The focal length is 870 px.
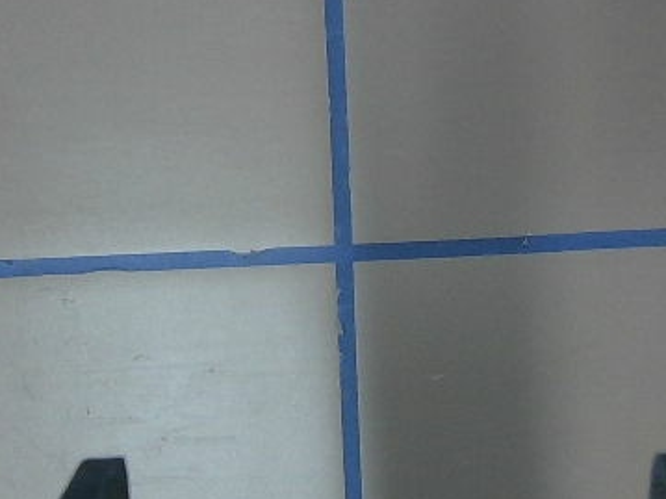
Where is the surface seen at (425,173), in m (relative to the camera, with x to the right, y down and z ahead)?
(0.051, -0.042, 0.477)

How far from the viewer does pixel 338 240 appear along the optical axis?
48.1 centimetres

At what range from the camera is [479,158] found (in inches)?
18.73

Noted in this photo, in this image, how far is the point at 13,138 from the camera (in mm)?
476

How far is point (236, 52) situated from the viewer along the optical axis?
0.471 m

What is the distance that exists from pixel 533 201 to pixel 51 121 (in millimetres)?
268

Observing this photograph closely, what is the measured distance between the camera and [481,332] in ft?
1.595

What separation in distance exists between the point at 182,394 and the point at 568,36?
289 mm

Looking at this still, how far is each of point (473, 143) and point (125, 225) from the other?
0.197 m

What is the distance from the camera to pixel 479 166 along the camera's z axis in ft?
1.563

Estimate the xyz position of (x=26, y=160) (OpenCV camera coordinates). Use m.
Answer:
(-0.168, -0.049, 0.477)

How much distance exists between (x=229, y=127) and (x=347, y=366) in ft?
0.487

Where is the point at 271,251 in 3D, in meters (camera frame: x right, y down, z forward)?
(-0.034, 0.001, 0.482)

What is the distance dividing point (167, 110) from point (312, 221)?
9.9 cm

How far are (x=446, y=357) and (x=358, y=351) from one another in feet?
0.161

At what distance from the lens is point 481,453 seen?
0.494 metres

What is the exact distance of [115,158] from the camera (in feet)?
1.564

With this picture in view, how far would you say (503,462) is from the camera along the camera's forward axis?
49.4cm
